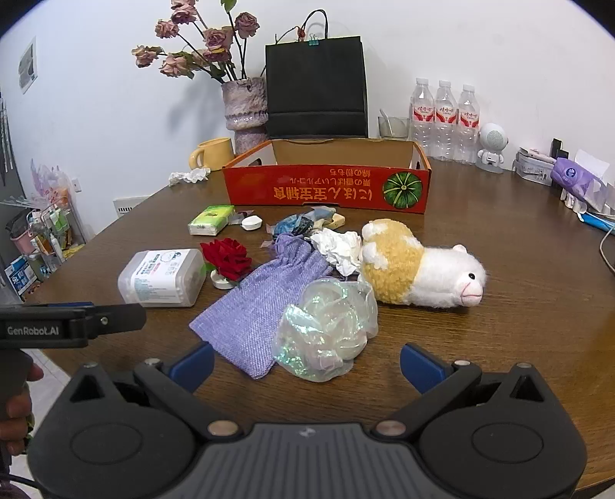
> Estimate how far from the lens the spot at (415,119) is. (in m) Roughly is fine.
About 0.61 m
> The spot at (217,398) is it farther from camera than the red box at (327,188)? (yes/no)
No
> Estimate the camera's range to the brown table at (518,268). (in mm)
About 285 mm
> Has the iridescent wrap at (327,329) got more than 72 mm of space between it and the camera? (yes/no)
Yes
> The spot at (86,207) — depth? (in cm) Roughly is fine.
About 129 cm
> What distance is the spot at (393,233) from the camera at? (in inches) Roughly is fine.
About 10 in
